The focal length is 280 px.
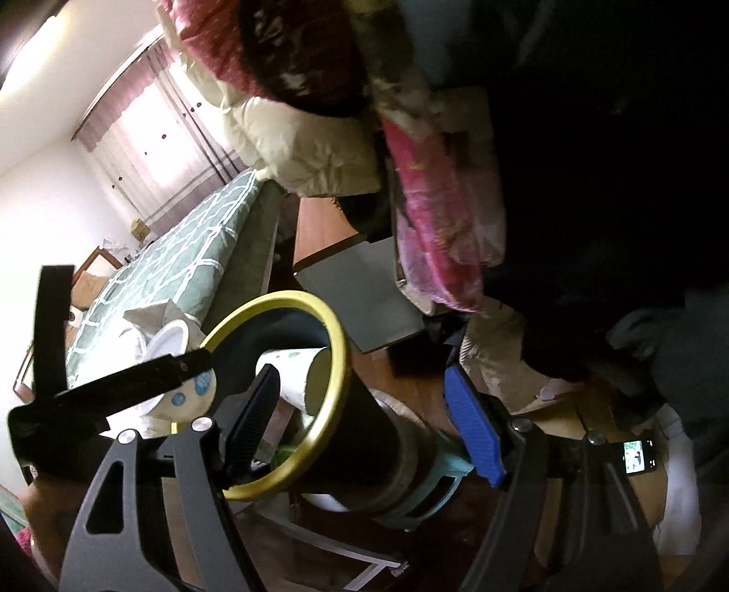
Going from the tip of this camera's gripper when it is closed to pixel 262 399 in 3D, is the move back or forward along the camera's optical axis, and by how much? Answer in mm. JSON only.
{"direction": "back", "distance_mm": 35}

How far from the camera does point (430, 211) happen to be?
0.461 feet

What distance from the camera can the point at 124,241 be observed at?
8.292 ft

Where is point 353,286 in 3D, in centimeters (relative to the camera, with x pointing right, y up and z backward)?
(-2.0, 2.8, -67.7)

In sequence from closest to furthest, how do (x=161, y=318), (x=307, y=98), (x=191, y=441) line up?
1. (x=191, y=441)
2. (x=307, y=98)
3. (x=161, y=318)

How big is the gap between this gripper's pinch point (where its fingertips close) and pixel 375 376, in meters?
0.900

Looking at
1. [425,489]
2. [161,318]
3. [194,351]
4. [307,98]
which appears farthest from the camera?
[161,318]

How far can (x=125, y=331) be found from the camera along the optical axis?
0.367m

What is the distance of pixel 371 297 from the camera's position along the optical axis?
70.7cm

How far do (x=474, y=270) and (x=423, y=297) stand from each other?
12.3 cm

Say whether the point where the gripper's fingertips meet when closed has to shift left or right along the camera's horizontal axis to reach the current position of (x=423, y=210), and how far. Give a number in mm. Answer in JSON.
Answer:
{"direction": "right", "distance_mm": 32}

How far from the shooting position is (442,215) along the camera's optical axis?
0.460ft

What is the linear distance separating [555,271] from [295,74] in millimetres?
194

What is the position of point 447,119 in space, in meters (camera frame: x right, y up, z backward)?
(0.040, 0.084, -0.107)

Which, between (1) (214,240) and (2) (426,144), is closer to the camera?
(2) (426,144)

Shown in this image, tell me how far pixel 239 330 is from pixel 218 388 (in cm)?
8.5

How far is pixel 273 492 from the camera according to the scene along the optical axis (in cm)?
16.7

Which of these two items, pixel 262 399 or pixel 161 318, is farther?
pixel 161 318

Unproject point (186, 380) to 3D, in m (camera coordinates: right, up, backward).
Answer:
(-0.115, -0.054, -0.153)

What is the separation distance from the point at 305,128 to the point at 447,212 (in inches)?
5.09

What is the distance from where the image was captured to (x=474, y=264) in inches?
6.34

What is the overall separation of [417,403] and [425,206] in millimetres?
841

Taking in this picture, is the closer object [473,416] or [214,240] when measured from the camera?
[473,416]

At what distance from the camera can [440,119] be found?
0.107 m

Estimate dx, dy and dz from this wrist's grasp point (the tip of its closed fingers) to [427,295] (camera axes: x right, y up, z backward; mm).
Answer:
(53, 39, -98)

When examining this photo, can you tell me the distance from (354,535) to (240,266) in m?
1.159

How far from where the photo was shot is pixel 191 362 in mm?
160
